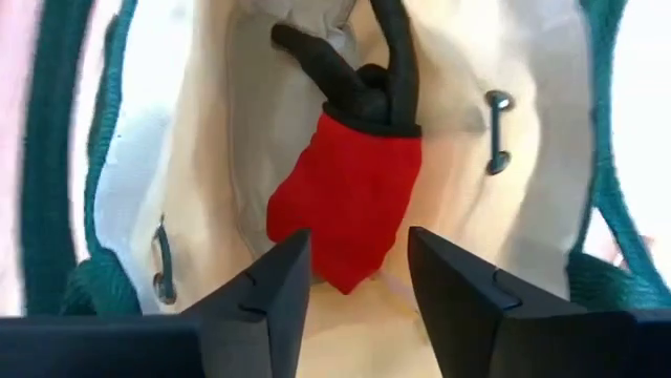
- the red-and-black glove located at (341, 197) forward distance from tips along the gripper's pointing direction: 5.2 centimeters.
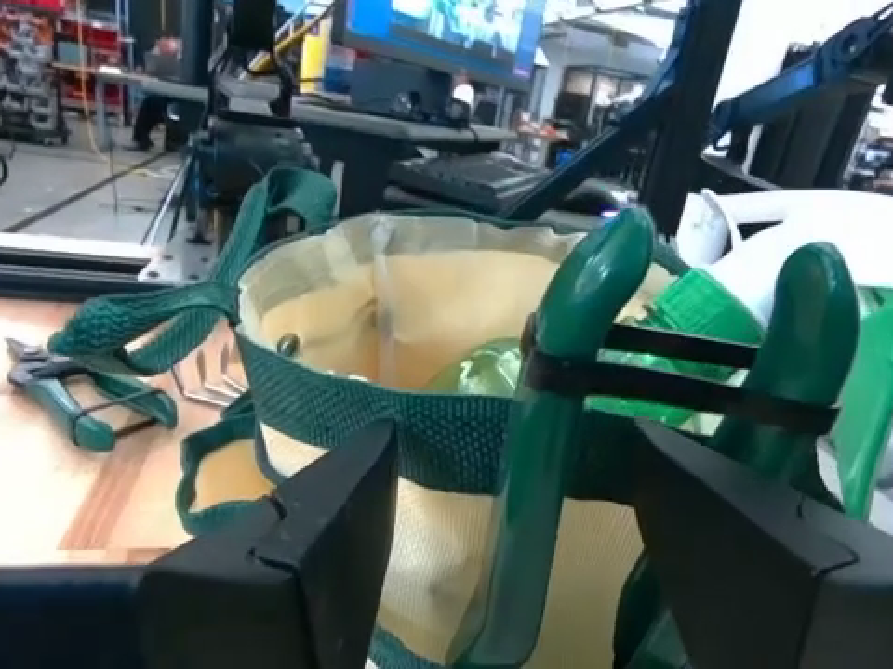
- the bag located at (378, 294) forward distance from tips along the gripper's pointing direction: 11.2 centimeters.
